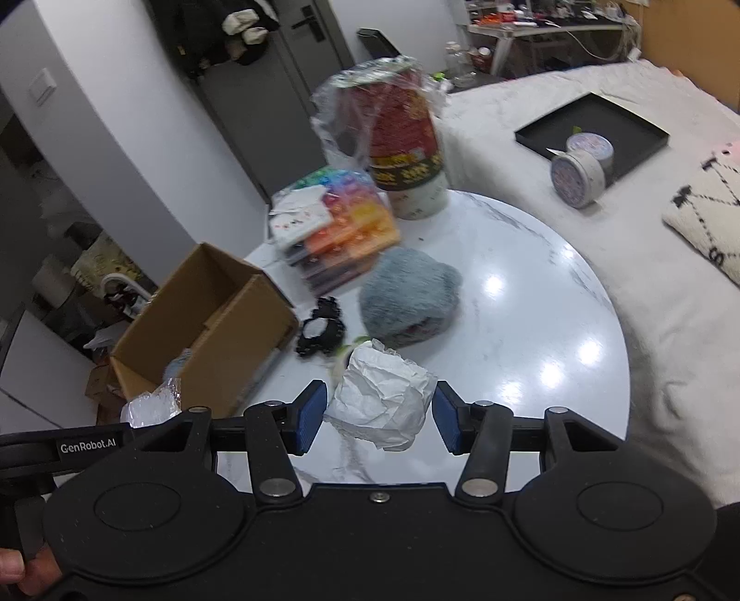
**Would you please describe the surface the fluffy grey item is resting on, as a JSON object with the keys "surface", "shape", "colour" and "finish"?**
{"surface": "table", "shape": "round", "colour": "white", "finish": "glossy"}

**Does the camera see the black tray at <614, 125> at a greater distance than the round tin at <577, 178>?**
yep

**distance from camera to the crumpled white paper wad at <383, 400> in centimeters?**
~12.8 cm

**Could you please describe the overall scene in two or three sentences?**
A black gripper holds a crumpled piece of white paper over a round, glossy white table in a lived-in room. On the table are an open cardboard box, a fluffy grey item, a small black object, a rainbow-coloured item and a tall red container partly covered in clear plastic. A bed with a pale cover is on the right, and a cluttered desk is in the background.

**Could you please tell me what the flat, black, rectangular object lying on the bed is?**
It looks like a shallow black tray.

